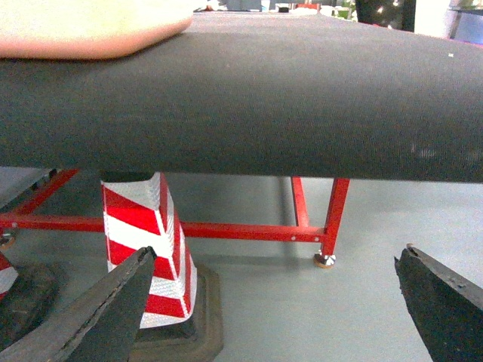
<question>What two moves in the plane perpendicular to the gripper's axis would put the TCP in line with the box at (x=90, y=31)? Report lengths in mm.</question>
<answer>123 mm left; 59 mm up</answer>
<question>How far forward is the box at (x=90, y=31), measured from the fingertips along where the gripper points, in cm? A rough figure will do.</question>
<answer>17 cm</answer>
